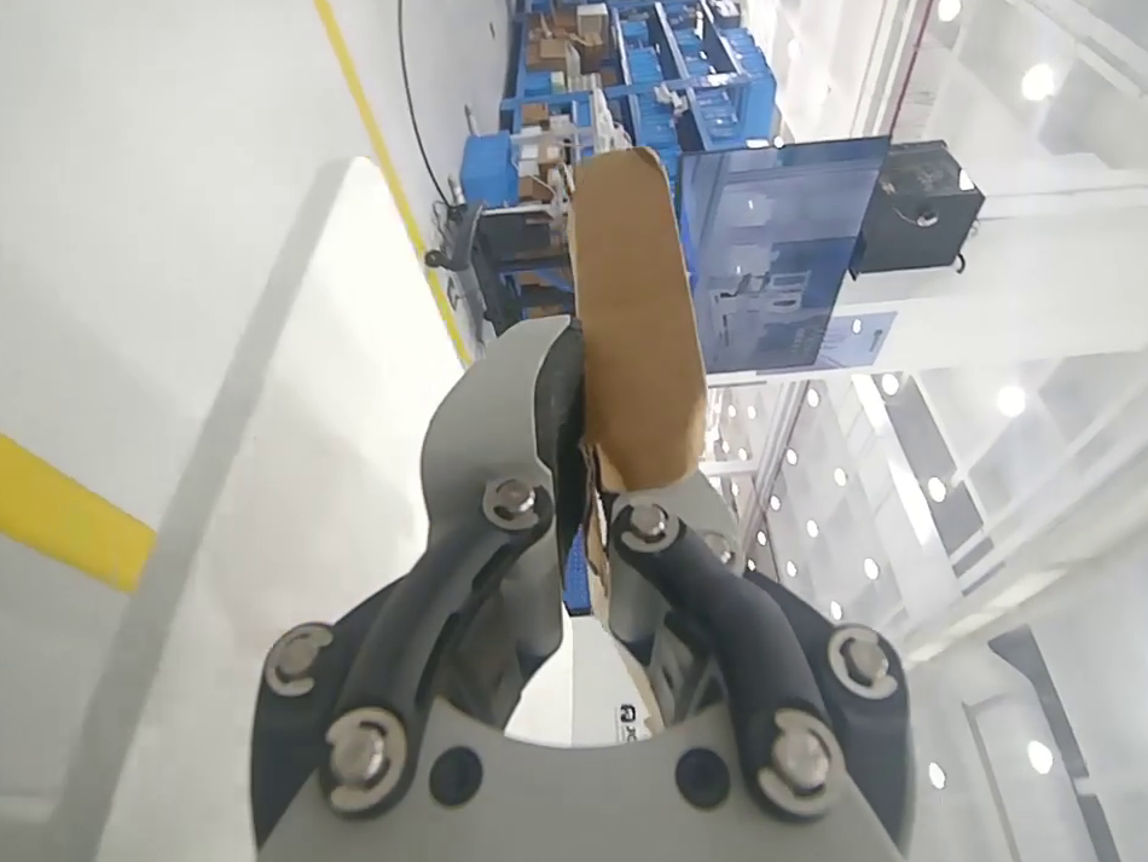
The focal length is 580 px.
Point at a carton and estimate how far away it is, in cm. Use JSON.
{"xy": [633, 324], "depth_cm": 12.7}
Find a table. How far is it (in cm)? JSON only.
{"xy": [308, 349], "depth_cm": 21.0}
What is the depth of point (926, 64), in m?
5.255
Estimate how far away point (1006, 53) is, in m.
4.580
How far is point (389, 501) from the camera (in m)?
0.252
